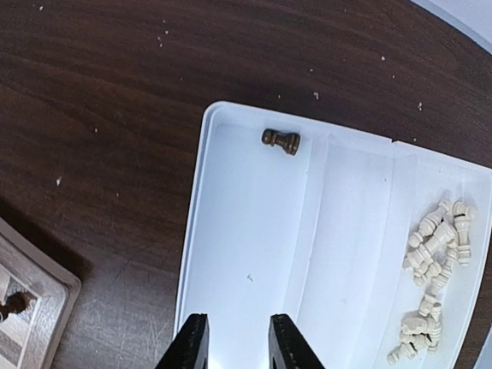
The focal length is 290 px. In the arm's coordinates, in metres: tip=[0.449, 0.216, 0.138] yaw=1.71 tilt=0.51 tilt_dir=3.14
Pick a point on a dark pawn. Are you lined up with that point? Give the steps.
Dark pawn: pixel (15, 304)
Where the gripper would land: (225, 261)
Error right in the image ≈ -0.169 m
Error up in the image ≈ -0.039 m
Image right, in the arm's axes = (cos(yaw), sin(yaw)) = (cos(1.71), sin(1.71)) = (-0.139, 0.990)
Image up, in the arm's axes = (-sin(yaw), cos(yaw)) = (-0.990, -0.139)
Move = error right * image right + error up * image up = -0.169 * (-0.139, 0.990) + (-0.039) * (-0.990, -0.139) = (0.062, -0.162) m
New position = tip + move = (0.449, 0.216) + (0.062, -0.162) = (0.511, 0.054) m
Distance to move = sqrt(0.062^2 + (-0.162)^2) = 0.173 m
Lined up (within 0.02 m)? 0.173 >= 0.02, so no
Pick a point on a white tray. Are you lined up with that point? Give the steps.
White tray: pixel (299, 235)
Where the gripper would land: (225, 261)
Error right in the image ≈ 0.058 m
Error up in the image ≈ 0.017 m
Image right, in the arm's axes = (cos(yaw), sin(yaw)) = (cos(1.71), sin(1.71)) = (-0.139, 0.990)
Image up, in the arm's axes = (-sin(yaw), cos(yaw)) = (-0.990, -0.139)
Move = error right * image right + error up * image up = 0.058 * (-0.139, 0.990) + 0.017 * (-0.990, -0.139) = (-0.025, 0.055) m
New position = tip + move = (0.449, 0.216) + (-0.025, 0.055) = (0.424, 0.271) m
Distance to move = sqrt((-0.025)^2 + 0.055^2) = 0.060 m
Lined up (within 0.02 m)? 0.060 >= 0.02, so no
